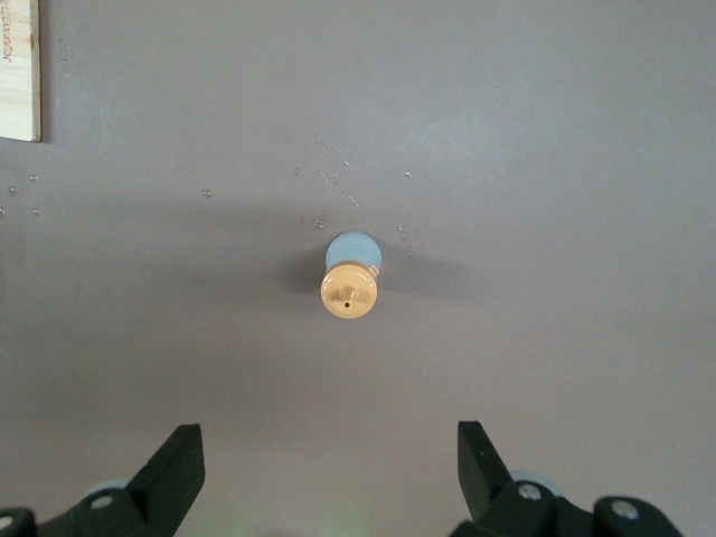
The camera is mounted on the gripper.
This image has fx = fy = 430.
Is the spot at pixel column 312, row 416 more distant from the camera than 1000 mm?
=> no
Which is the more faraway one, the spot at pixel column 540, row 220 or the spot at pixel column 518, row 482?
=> the spot at pixel column 540, row 220
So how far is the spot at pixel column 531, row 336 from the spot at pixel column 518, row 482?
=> 504 mm
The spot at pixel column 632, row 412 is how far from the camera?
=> 604 mm
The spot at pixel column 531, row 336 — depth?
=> 581 mm
